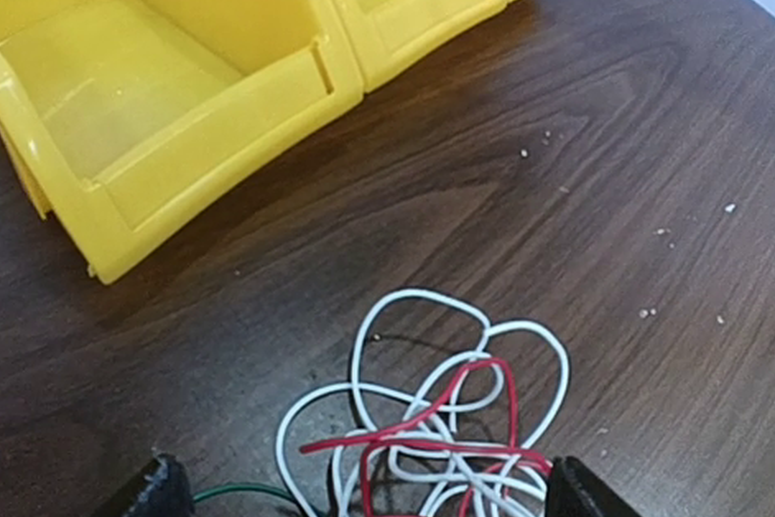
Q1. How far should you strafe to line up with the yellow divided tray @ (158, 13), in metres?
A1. left: 0.11 m

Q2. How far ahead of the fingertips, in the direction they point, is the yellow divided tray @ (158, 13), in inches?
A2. 8 in

